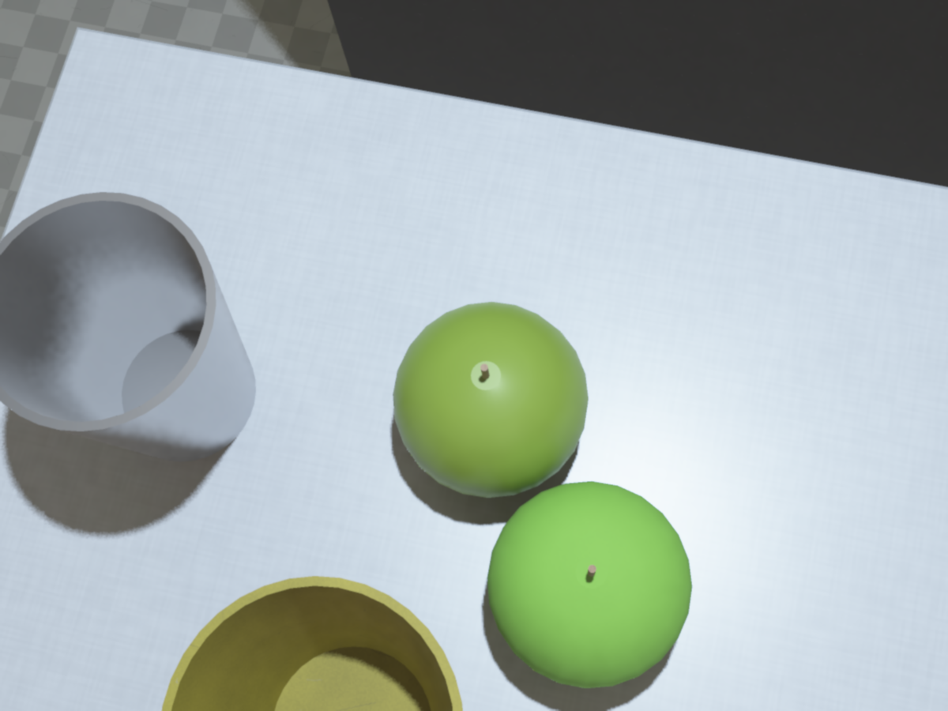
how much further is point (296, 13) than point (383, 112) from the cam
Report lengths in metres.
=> Estimated 0.740 meters.
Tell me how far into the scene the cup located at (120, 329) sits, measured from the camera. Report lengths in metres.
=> Its depth is about 0.470 meters.
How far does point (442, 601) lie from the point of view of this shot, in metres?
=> Roughly 0.459 meters from the viewpoint.
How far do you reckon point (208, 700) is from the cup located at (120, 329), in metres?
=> Somewhere around 0.149 meters.
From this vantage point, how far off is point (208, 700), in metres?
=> The camera is 0.396 meters from point (208, 700).
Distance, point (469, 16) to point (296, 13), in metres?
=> Best guess: 0.414 meters.
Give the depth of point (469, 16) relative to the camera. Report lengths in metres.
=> Its depth is about 0.896 meters.
